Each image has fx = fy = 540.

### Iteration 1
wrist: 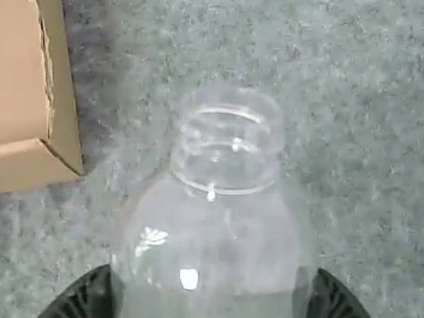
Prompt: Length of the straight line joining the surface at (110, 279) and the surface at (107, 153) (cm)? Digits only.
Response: 13.3


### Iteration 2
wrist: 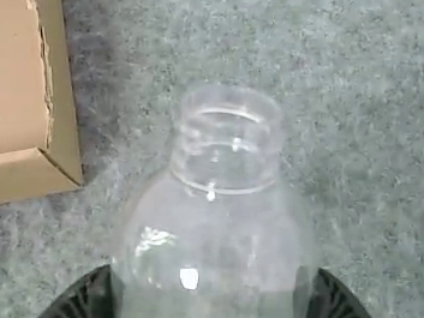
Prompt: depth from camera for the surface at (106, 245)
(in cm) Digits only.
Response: 24.7

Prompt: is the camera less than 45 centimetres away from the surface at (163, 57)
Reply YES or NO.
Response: YES

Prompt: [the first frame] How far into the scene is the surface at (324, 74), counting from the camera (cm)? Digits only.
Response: 25.8


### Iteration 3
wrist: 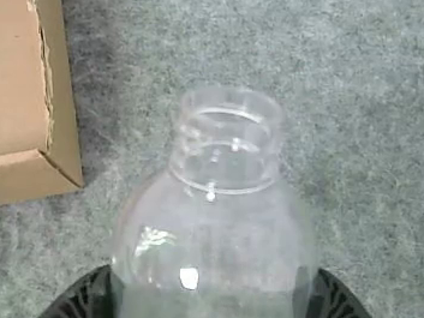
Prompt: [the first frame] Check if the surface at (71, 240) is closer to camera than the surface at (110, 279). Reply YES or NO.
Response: NO

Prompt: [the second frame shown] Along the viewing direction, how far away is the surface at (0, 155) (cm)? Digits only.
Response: 20.3


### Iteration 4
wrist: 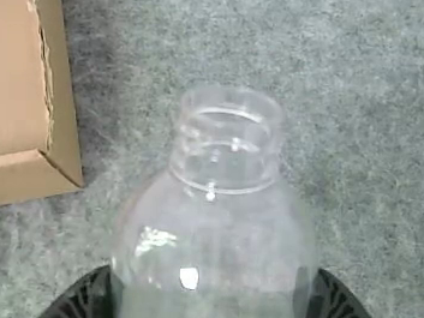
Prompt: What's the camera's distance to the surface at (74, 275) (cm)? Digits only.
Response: 24.4

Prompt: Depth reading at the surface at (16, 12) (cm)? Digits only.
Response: 28.1

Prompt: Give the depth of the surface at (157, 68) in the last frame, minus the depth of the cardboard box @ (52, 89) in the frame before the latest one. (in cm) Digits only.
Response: 3.8

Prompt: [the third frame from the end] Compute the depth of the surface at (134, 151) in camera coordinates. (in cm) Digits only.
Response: 25.6

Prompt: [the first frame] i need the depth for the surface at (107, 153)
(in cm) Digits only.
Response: 26.0

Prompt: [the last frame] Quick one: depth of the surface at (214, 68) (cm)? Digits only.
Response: 26.2

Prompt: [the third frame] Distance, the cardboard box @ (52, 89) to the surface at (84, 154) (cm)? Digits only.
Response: 4.0

